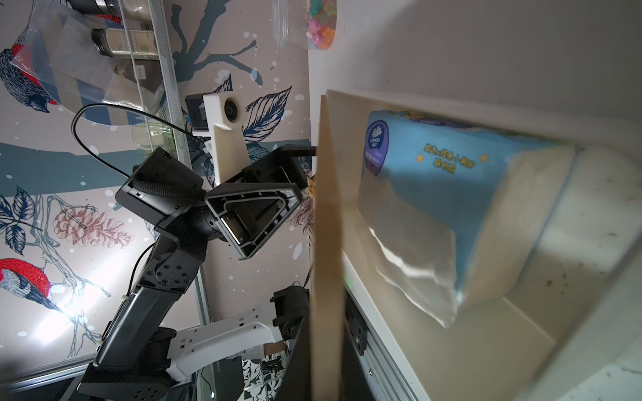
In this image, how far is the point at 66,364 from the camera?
0.654 m

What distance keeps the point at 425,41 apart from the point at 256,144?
53.4 centimetres

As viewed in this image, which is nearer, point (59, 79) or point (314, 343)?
point (314, 343)

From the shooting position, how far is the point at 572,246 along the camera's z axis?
0.418 ft

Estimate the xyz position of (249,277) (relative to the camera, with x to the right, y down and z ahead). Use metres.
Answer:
(-0.245, 0.251, 0.766)

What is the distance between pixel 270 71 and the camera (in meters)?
0.615

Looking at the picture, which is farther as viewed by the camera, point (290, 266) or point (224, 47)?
point (290, 266)

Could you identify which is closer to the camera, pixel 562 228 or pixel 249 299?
pixel 562 228

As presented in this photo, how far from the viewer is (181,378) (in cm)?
37.6

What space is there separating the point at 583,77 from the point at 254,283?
0.828 meters

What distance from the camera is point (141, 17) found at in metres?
0.438

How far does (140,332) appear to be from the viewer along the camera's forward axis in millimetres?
306

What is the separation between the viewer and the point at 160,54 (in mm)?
448

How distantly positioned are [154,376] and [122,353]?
0.252 feet

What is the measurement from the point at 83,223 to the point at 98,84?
1.172ft

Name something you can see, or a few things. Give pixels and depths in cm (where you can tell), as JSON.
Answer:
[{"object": "tissue paper", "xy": [451, 173], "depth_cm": 12.6}, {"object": "box", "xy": [451, 330]}]

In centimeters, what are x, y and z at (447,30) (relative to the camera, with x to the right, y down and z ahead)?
(10.5, -13.0, 18.7)

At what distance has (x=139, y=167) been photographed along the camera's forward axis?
220mm
